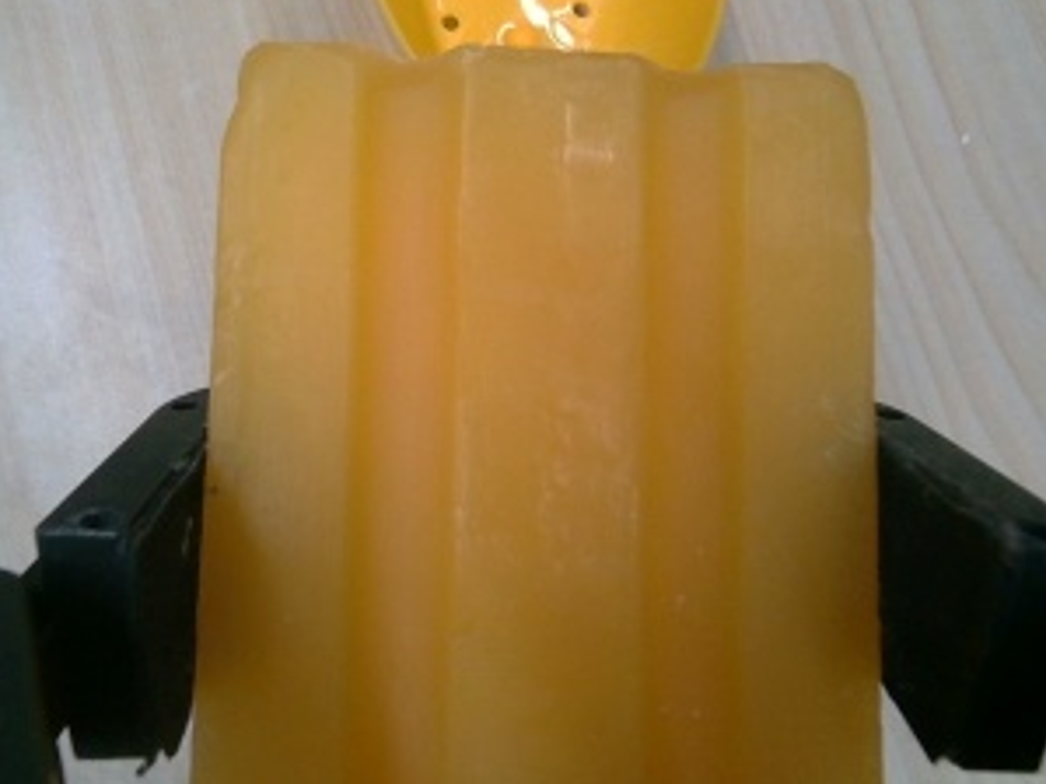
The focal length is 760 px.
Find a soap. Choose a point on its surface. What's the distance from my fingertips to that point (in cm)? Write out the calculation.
Where the fingertips would meet: at (506, 414), depth ≈ 11.2 cm
Soap: at (536, 554), depth ≈ 7.1 cm
Ahead = object depth - fingertip depth = 7.1 - 11.2 = -4.1 cm
Right of the fingertips ≈ 0.0 cm
Down from the fingertips ≈ 1.1 cm
Straight-line distance = √(ahead² + right² + down²) = √((-4.1)² + 0.0² + 1.1²) = 4.2 cm
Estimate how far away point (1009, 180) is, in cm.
21.1
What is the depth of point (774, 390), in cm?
7.4
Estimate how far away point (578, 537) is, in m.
0.071
